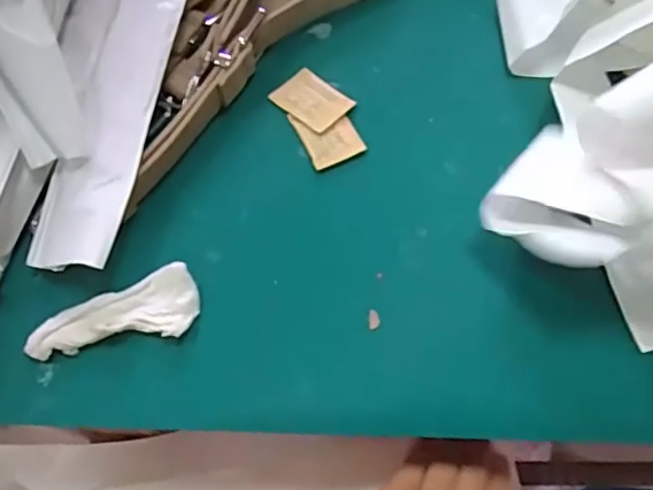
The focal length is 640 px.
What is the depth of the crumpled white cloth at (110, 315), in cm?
36.1
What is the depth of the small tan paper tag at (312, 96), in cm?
42.0
